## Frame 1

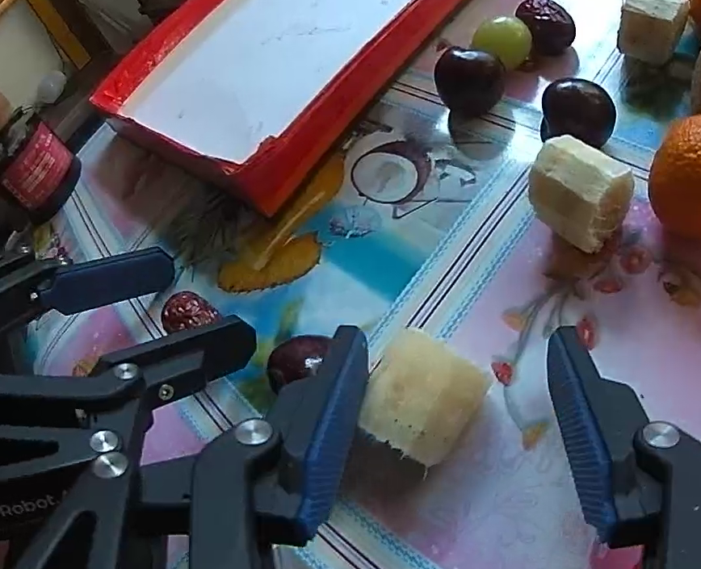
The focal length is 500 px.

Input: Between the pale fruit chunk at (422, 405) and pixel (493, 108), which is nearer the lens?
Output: the pale fruit chunk at (422, 405)
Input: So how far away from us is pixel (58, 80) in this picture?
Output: about 161 centimetres
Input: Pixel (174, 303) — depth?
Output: about 17 centimetres
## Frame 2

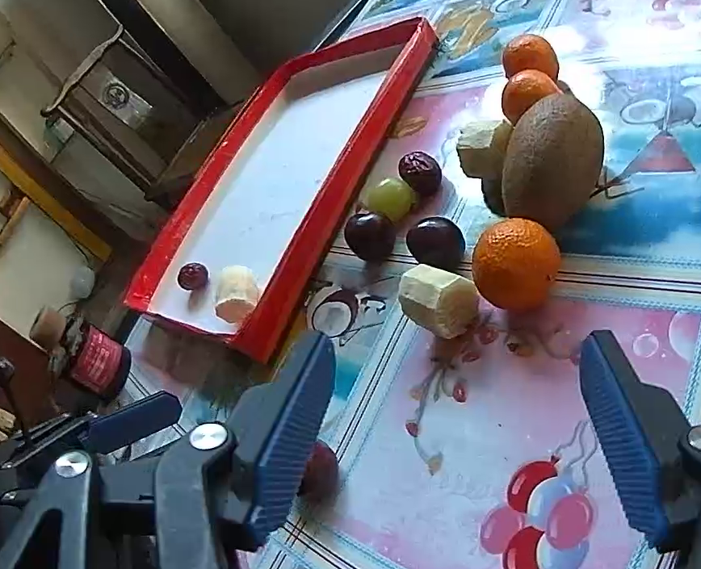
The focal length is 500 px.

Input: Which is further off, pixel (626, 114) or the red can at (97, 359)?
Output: the red can at (97, 359)
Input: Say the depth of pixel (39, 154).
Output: about 167 centimetres
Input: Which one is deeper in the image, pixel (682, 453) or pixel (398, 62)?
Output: pixel (398, 62)
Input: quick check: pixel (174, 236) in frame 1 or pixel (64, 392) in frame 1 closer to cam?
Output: pixel (64, 392) in frame 1
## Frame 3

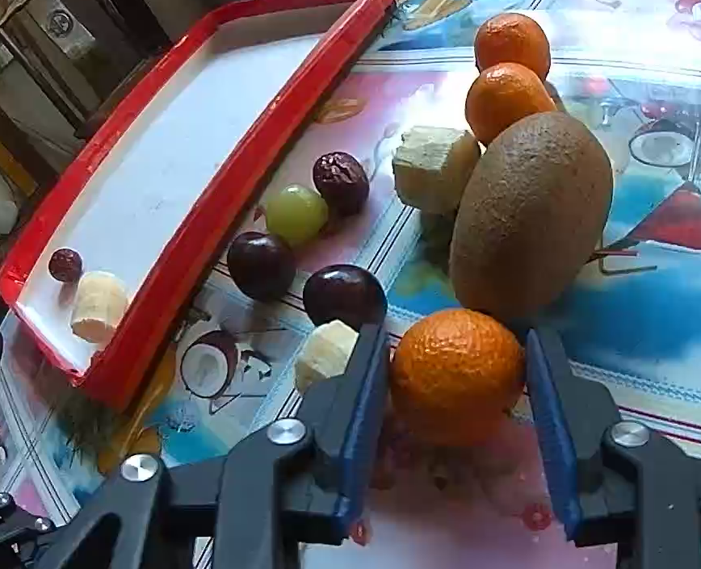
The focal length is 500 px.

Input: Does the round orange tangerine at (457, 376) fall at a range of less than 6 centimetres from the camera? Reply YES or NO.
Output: NO
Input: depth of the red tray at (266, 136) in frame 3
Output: about 22 centimetres
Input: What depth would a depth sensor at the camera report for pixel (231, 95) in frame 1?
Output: about 25 centimetres
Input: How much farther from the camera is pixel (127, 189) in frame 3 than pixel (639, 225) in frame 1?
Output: 18 centimetres
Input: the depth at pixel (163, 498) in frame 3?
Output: about 7 centimetres
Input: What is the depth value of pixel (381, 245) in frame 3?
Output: about 19 centimetres
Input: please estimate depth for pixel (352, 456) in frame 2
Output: about 21 centimetres
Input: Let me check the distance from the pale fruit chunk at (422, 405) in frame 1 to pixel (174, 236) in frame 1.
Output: about 15 centimetres
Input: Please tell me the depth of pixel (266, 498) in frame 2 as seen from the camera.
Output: about 8 centimetres
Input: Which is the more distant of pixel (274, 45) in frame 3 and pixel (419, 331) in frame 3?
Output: pixel (274, 45) in frame 3
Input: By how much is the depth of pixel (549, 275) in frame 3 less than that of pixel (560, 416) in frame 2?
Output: 4 centimetres
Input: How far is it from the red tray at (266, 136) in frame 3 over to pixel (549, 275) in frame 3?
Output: about 15 centimetres
